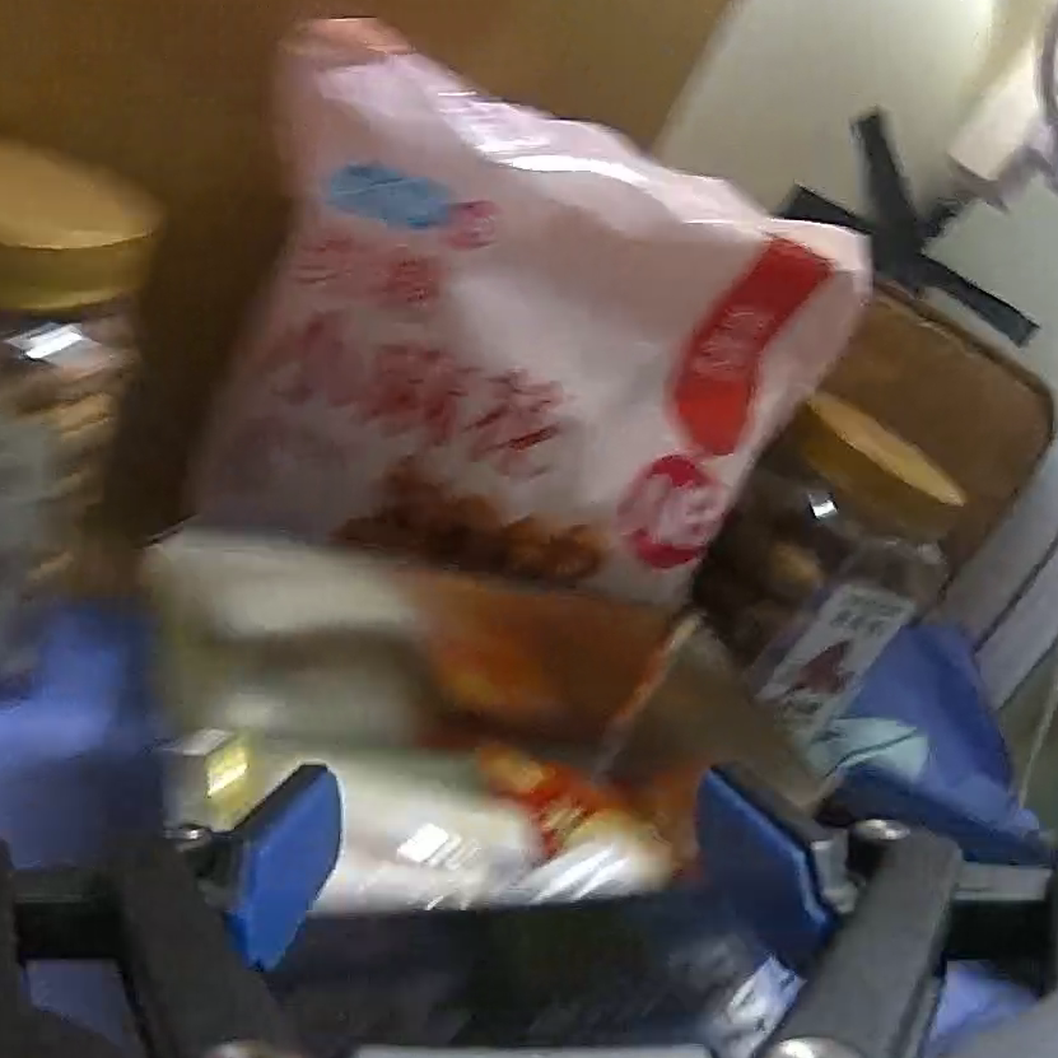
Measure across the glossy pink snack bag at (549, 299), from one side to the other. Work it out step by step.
Actual span ≈ 15.9 cm
Opposite edges: (493, 571), (585, 125)
Span in the image = sqrt((585 - 493)^2 + (571 - 125)^2) = 455 px
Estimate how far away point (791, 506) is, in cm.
39.5
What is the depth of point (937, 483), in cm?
40.4
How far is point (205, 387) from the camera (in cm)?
32.9
